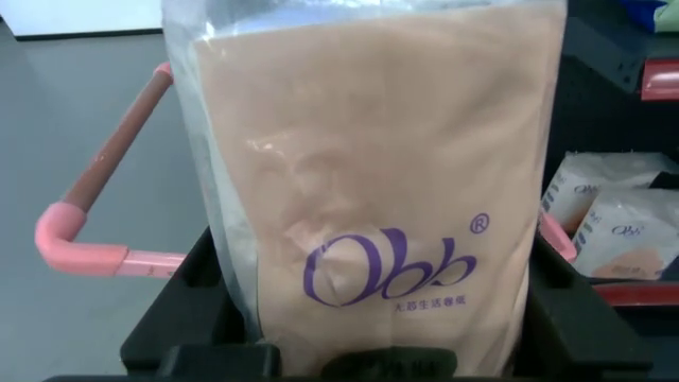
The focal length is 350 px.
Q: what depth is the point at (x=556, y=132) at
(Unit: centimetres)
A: 74.1 cm
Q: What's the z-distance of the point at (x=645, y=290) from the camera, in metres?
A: 0.622 m
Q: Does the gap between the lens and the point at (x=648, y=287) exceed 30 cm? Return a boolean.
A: true
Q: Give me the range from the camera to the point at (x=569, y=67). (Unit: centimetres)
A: 65.3 cm
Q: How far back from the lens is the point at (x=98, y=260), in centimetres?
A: 28.7 cm
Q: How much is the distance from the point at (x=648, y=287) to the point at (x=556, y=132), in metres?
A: 0.335 m
